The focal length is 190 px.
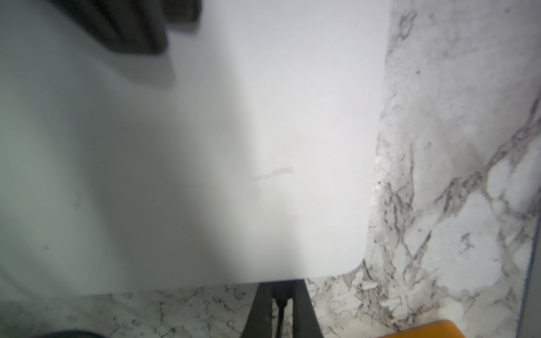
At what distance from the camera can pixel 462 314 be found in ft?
0.363

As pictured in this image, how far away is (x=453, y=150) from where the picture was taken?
0.262 ft

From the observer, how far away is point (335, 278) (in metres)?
0.095

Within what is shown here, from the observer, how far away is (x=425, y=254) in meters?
0.095

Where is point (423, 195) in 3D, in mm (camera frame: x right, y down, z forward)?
(66, 10, 85)

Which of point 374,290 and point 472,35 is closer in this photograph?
point 472,35

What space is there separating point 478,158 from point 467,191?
0.015 metres

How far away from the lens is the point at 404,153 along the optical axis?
7.8cm

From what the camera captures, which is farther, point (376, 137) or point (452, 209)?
point (452, 209)

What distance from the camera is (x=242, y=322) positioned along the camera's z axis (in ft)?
0.324

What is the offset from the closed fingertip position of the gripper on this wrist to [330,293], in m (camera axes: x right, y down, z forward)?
(0.028, 0.008, 0.002)

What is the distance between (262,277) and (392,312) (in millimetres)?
84

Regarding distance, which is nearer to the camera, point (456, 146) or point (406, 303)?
point (456, 146)

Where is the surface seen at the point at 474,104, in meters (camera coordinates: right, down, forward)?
(0.079, -0.025, 0.075)

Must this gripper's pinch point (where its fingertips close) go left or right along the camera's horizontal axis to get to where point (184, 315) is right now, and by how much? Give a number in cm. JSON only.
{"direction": "left", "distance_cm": 4.6}

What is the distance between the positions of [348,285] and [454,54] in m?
0.102

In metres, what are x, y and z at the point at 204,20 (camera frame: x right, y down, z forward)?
(-0.021, -0.042, 0.056)

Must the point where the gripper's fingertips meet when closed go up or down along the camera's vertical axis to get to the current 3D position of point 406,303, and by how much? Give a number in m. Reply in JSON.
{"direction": "down", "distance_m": 0.018}

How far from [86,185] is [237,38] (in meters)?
0.072

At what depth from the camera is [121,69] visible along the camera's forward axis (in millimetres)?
61

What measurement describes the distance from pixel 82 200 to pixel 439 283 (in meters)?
0.169

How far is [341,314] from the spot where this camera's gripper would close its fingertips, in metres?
0.043

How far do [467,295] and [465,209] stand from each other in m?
0.055

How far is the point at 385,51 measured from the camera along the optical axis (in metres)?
0.062

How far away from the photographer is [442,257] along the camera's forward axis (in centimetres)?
9.7
